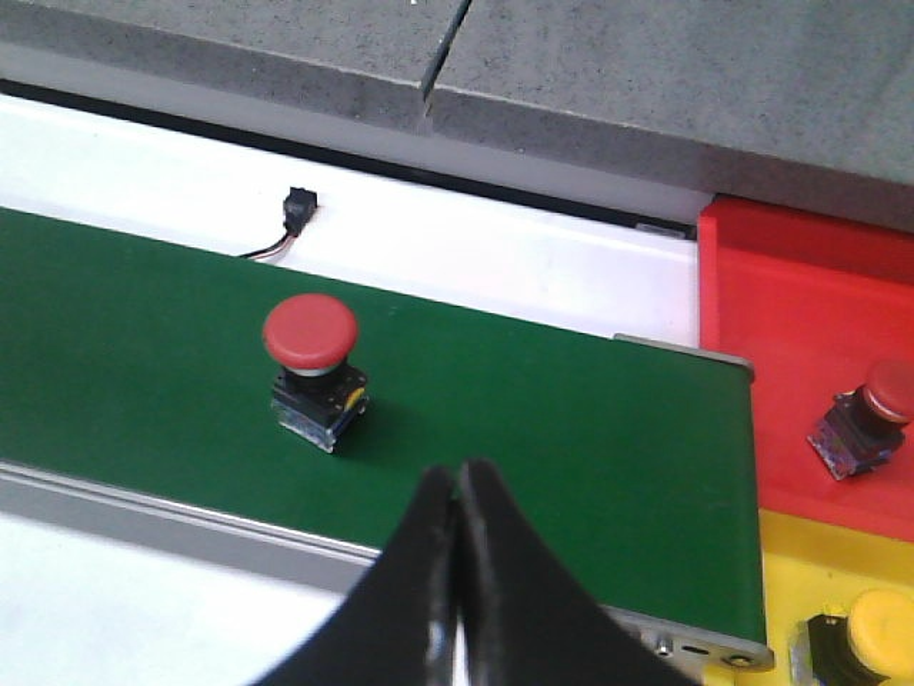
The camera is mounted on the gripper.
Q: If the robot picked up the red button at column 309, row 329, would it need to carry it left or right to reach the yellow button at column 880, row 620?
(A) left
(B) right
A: (B)
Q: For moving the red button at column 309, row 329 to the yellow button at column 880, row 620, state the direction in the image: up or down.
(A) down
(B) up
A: (A)
